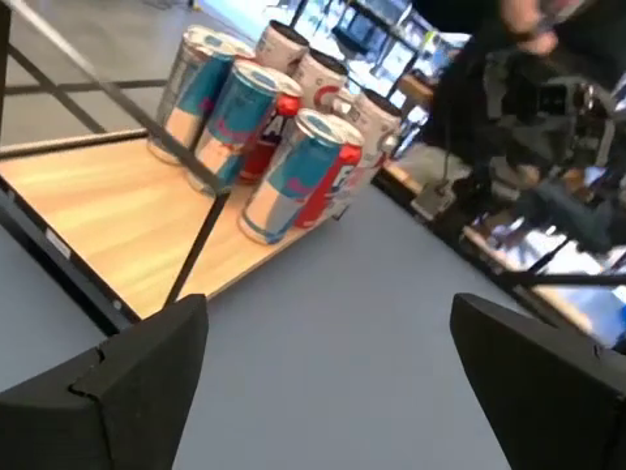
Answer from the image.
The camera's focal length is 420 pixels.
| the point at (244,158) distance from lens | 43.1cm |
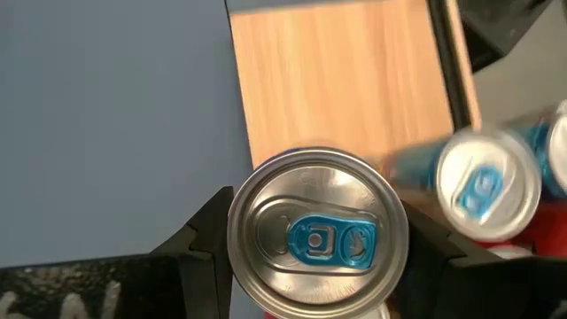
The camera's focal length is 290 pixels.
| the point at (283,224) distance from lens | 9.2cm |
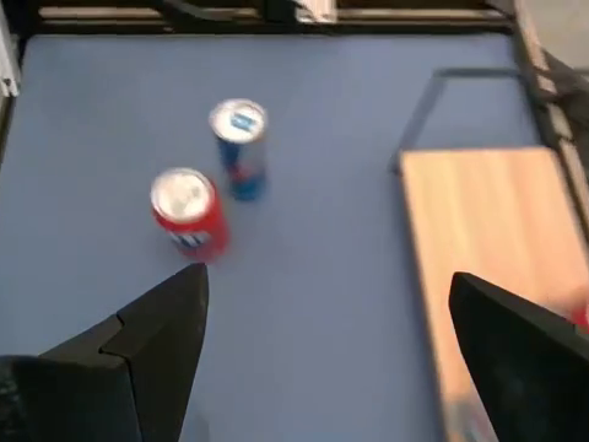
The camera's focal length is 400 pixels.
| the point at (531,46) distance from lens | 62.2cm |
